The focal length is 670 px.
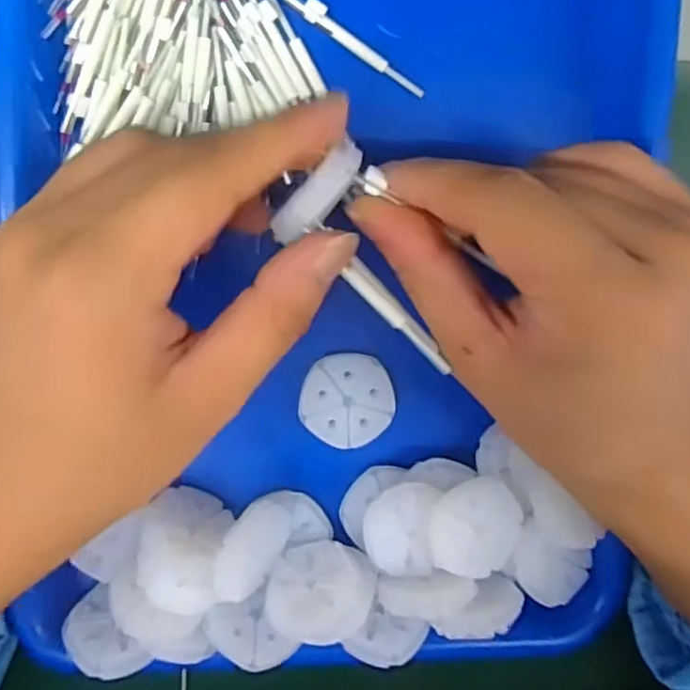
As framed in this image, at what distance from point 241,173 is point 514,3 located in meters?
0.159

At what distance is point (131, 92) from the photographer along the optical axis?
23.5cm

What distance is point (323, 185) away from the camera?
0.198m

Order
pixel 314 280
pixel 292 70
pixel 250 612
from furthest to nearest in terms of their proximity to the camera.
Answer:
pixel 250 612 > pixel 292 70 > pixel 314 280

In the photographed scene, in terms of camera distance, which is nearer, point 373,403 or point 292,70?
point 292,70

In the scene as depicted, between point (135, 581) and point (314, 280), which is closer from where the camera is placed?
point (314, 280)

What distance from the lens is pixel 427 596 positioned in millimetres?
272

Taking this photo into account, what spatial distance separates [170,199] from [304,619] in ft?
0.566

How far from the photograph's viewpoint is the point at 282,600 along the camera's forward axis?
0.273 m

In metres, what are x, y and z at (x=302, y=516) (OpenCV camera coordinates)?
(-0.019, 0.069, 0.291)

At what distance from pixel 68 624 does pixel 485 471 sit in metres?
0.174

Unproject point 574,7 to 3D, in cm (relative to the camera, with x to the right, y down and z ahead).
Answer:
(9.1, -13.6, 25.7)

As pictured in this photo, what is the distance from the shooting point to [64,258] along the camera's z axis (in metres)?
0.169

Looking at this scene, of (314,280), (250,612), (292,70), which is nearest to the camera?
(314,280)

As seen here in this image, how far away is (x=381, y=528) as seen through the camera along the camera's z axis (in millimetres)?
280

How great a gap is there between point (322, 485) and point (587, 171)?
0.166 metres

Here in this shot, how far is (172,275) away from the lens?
0.574 ft

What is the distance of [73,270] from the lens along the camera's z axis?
16.8 cm

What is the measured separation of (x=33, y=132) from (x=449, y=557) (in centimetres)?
22.4

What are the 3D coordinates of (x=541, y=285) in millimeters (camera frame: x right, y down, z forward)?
(52, -17, 182)

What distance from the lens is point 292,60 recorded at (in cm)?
24.8
